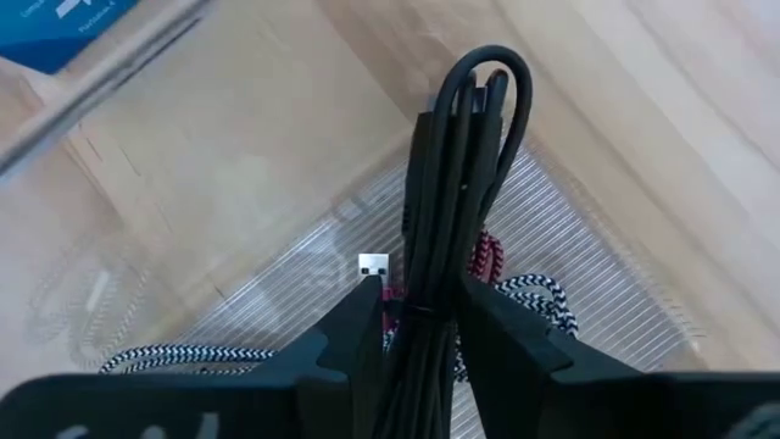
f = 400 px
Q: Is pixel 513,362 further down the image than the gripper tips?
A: yes
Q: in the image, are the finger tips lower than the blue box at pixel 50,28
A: yes
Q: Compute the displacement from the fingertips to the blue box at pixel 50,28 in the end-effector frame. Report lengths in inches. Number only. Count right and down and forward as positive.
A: [-5.2, -2.8, +2.4]
